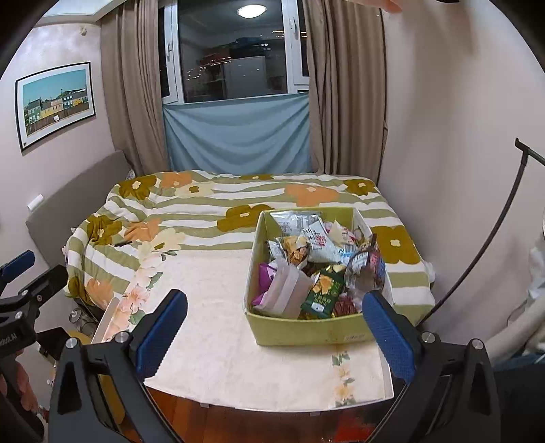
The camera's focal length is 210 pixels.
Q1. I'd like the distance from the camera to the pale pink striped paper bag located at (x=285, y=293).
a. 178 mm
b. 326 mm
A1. b.

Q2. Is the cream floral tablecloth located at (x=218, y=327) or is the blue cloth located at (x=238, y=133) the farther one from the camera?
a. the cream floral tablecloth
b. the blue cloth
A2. b.

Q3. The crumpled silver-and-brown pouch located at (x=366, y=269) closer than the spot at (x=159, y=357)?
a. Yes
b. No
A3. b.

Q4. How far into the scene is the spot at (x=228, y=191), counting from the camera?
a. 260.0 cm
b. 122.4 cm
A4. b.

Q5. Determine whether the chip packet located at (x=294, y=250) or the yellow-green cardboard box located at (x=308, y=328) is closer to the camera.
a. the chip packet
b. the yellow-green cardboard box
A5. b.

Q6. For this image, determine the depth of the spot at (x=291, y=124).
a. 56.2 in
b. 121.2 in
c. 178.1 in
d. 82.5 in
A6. a.

